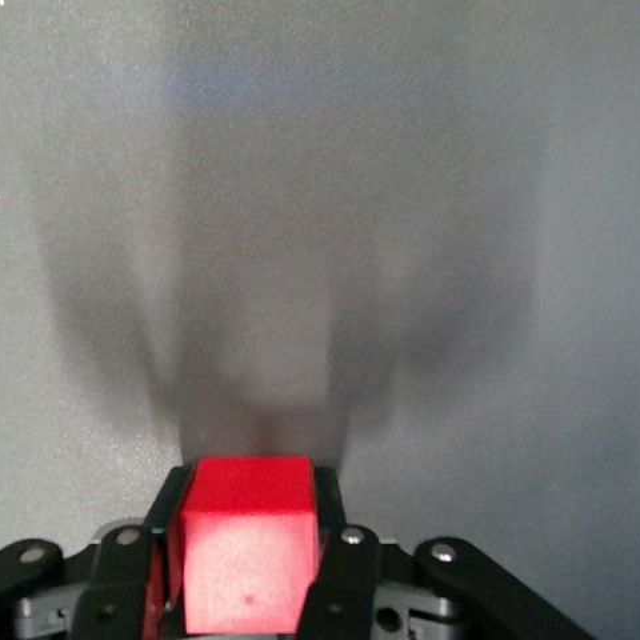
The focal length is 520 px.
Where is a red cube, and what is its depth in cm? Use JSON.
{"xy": [250, 510], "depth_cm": 12.4}
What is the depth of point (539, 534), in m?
0.175
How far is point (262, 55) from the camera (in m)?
0.133
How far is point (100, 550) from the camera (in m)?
0.112
